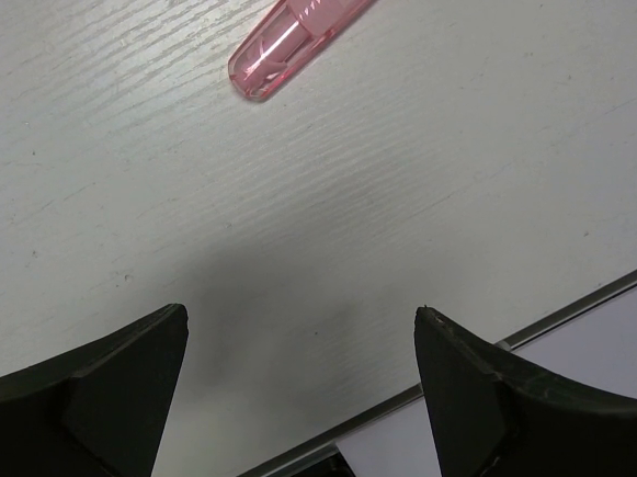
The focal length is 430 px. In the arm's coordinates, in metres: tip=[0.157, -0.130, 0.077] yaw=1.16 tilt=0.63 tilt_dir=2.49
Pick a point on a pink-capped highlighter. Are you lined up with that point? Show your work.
Pink-capped highlighter: at (296, 27)
Where the gripper would land if lowered straight down: (281, 263)
Error right in the image ≈ 0.007 m
Error up in the image ≈ 0.104 m
Image right, in the arm's axes = (cos(yaw), sin(yaw)) = (cos(1.16), sin(1.16)) = (0.399, 0.917)
Image up, in the arm's axes = (-sin(yaw), cos(yaw)) = (-0.917, 0.399)
Move = error right × image right + error up × image up = 0.007 × (0.399, 0.917) + 0.104 × (-0.917, 0.399) = (-0.093, 0.048) m
Goal = tip + move = (0.157, -0.130) + (-0.093, 0.048) = (0.064, -0.082) m
Length of the move = √((-0.093)² + 0.048²) = 0.105 m
Lined up (within 0.02 m)? 0.105 ≥ 0.02, so no
